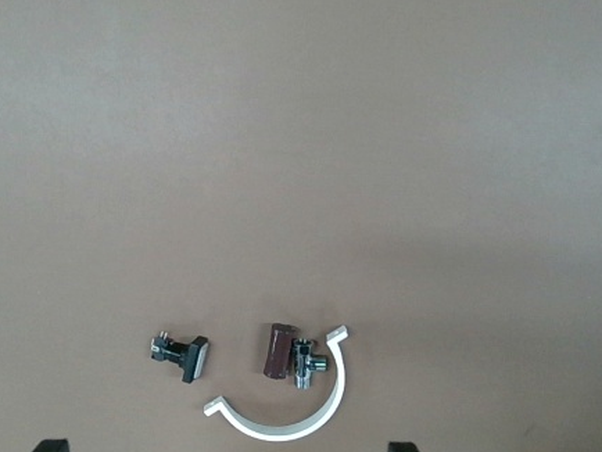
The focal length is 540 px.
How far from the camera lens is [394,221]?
635 millimetres

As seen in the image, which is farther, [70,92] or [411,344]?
[411,344]

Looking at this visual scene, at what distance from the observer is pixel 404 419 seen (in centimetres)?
66.2

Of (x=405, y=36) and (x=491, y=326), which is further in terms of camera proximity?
(x=491, y=326)

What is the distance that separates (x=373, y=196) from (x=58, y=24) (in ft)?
1.316

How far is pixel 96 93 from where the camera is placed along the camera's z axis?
0.604 m

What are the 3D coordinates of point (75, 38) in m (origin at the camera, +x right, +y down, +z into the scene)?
(-0.251, -0.209, 0.597)

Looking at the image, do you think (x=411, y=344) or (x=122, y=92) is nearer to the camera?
(x=122, y=92)

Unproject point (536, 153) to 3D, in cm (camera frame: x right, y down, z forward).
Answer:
(26.4, -8.1, 63.4)

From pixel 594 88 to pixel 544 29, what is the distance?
0.086 m

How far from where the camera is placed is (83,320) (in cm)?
63.2

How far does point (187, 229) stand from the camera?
0.625 meters

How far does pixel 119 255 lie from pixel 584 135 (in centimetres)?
55.0

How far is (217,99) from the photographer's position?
2.005ft

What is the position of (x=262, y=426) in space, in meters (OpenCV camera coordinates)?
(-0.048, 0.250, 0.652)

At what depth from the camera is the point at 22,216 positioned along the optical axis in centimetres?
61.5

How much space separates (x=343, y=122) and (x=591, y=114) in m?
0.276

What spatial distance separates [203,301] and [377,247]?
0.217m

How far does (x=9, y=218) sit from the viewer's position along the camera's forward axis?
0.615m

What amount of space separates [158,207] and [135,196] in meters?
0.030

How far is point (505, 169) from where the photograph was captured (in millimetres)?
634
